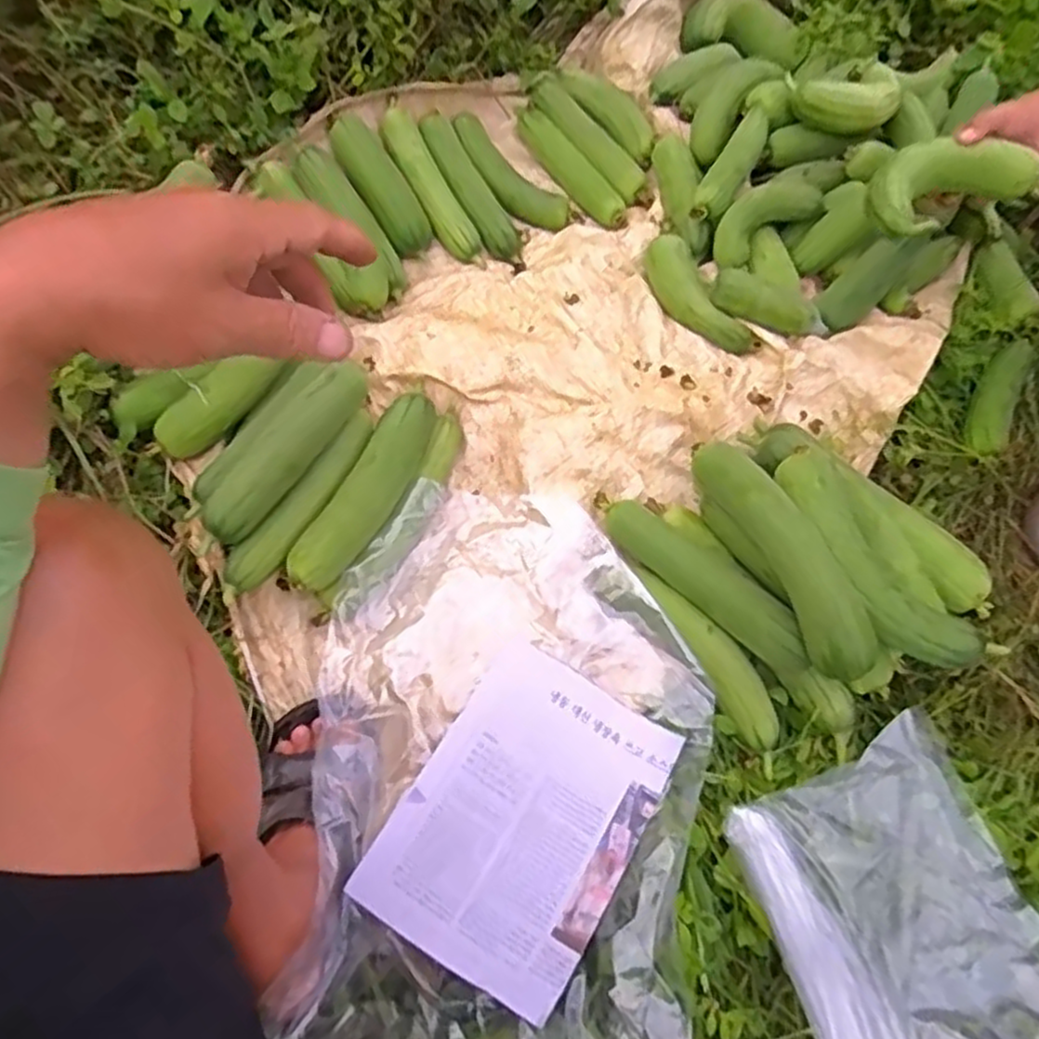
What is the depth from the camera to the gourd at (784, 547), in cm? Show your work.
Edges: (714, 443), (865, 673)
True size across the view ≈ 25.5 cm
Apparent size = √((865 - 714)² + (673 - 443)²) = 275 px
Focal length ≈ 740 px
Distance from the camera = focal length · true size / apparent size = 740 · 25.5 / 275 = 68.6 cm
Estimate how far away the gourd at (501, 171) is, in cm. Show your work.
Edges: (451, 120), (568, 224)
True size across the view ≈ 20.7 cm
Apparent size = √((568 - 451)² + (224 - 120)²) = 157 px
Distance from the camera = focal length · true size / apparent size = 740 · 20.7 / 157 = 97.6 cm
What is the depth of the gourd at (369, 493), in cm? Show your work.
Edges: (431, 401), (302, 589)
True size across the view ≈ 23.6 cm
Apparent size = √((431 - 302)² + (589 - 401)²) = 228 px
Distance from the camera = focal length · true size / apparent size = 740 · 23.6 / 228 = 76.6 cm
